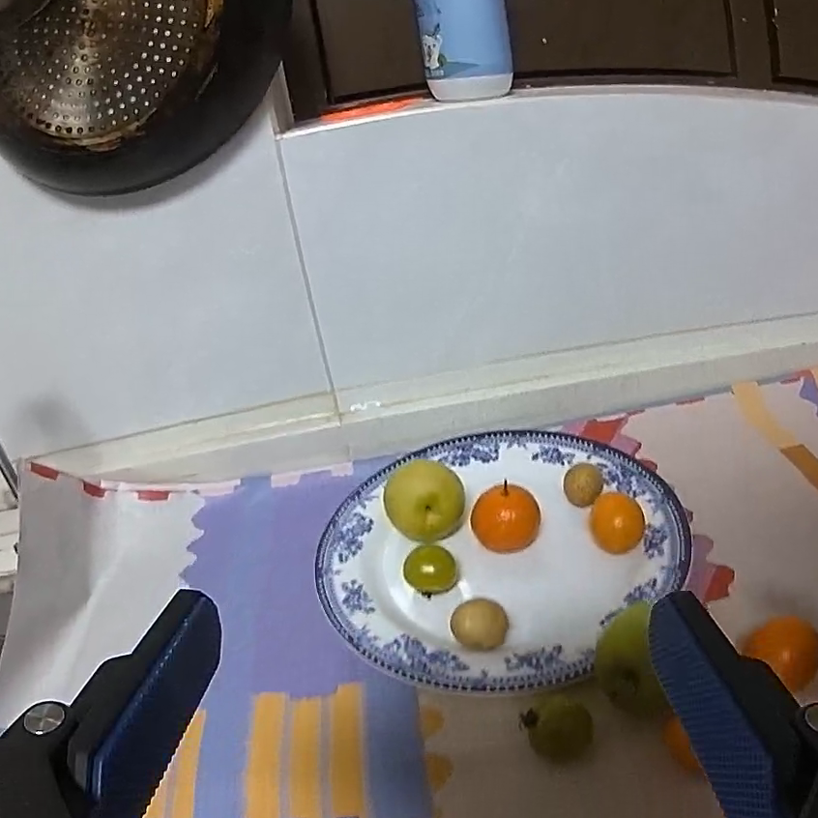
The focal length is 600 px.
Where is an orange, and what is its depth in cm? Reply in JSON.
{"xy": [508, 518], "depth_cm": 33.3}
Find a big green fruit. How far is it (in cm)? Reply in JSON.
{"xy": [422, 496], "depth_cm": 34.6}
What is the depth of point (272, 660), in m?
0.30
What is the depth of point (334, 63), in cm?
36.7
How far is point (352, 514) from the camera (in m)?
0.38
